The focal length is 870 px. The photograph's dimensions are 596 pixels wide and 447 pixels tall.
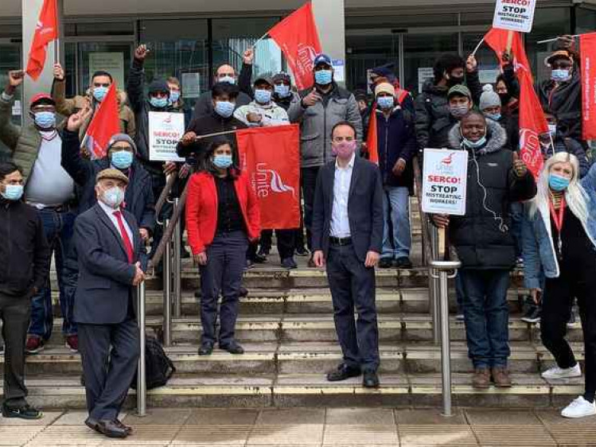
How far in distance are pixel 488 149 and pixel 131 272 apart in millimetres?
3079

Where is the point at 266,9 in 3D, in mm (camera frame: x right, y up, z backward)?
(-583, 4010, -16334)

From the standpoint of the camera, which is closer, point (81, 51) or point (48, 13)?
point (48, 13)

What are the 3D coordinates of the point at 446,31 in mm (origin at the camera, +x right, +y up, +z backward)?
(2874, 3714, -16924)

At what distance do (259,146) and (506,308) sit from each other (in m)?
2.90

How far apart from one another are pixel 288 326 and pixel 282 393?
105 cm

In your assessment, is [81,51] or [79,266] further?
[81,51]

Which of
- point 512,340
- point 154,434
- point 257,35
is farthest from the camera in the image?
point 257,35

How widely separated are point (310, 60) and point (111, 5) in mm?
7247

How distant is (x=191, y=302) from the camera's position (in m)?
8.64

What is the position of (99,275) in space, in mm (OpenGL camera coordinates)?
(-1513, -398, -6605)

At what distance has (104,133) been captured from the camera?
795 centimetres

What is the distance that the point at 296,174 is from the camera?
8.71 m

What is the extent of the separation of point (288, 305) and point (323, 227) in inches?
53.1

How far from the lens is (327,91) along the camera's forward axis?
9162 millimetres

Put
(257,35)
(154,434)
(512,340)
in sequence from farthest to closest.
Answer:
(257,35) > (512,340) > (154,434)

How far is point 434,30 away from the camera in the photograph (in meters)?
16.9

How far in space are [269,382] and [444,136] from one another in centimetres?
314

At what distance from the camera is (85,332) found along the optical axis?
21.8ft

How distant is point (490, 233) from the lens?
709 cm

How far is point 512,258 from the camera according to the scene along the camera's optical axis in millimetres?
7060

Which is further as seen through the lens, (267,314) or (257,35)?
(257,35)

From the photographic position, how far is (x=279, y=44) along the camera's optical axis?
1007 cm
